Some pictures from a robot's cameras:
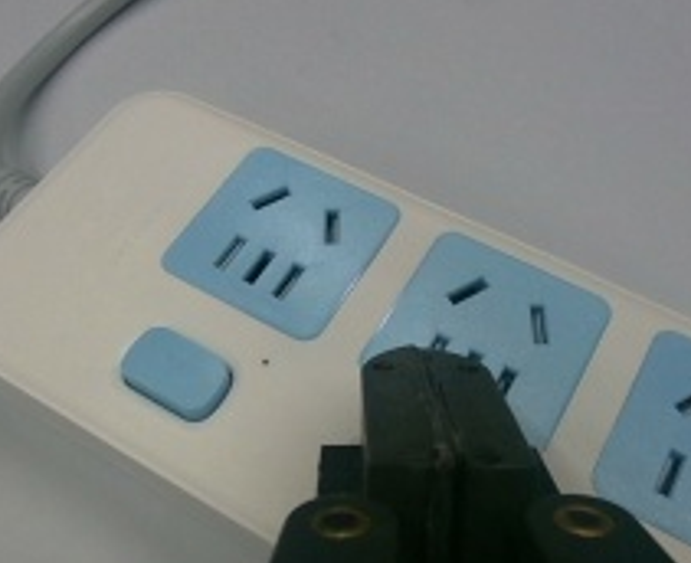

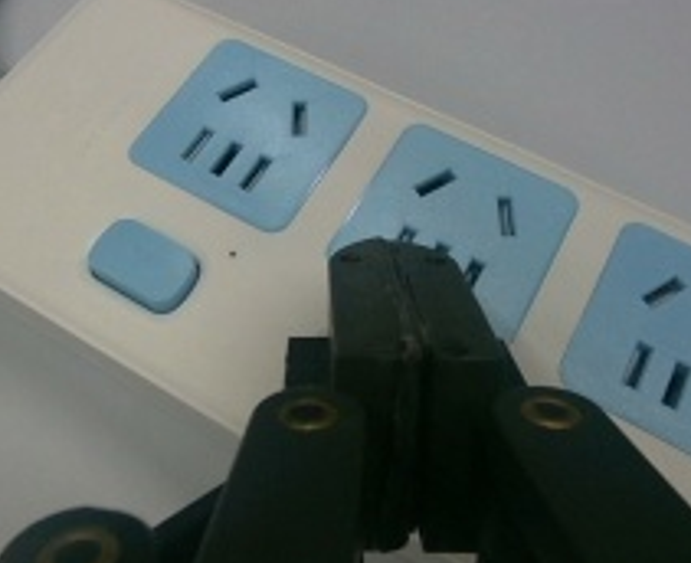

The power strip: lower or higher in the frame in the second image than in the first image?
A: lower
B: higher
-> B
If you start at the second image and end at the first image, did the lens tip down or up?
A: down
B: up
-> B
